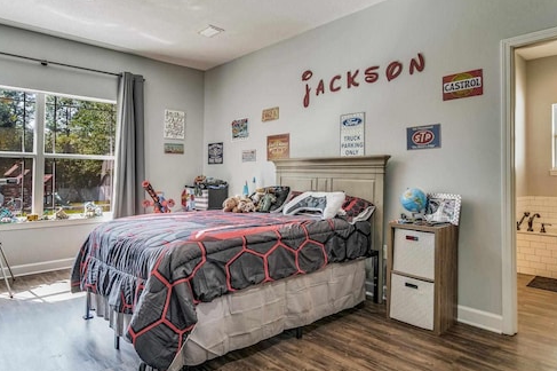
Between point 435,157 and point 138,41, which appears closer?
point 435,157

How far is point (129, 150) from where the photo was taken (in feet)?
15.7

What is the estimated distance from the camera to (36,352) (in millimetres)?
2391

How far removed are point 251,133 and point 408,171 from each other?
7.41ft

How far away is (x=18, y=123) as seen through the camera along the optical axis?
4.32m

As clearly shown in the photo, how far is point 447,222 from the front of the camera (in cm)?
274

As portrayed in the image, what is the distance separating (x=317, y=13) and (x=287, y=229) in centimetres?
226

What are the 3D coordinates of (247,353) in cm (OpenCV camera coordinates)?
(-19, 108, 234)

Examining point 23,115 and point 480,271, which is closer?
point 480,271

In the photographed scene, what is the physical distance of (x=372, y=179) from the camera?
10.8ft

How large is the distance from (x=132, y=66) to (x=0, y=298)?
3.05 meters

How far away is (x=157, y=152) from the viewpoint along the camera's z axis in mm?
5188

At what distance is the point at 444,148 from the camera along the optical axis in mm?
2922

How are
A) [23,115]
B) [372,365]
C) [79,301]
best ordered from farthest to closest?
1. [23,115]
2. [79,301]
3. [372,365]

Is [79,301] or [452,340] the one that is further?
[79,301]

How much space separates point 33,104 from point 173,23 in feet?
6.25

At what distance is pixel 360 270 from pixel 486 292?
3.17 feet

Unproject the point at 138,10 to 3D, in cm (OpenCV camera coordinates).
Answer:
(-132, -166, 367)

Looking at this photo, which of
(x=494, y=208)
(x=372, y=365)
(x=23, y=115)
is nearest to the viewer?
(x=372, y=365)

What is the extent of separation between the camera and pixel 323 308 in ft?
9.11

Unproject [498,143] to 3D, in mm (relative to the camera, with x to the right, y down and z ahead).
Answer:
(1601, -302, 2621)

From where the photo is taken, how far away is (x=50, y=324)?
2835mm

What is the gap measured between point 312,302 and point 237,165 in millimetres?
2684
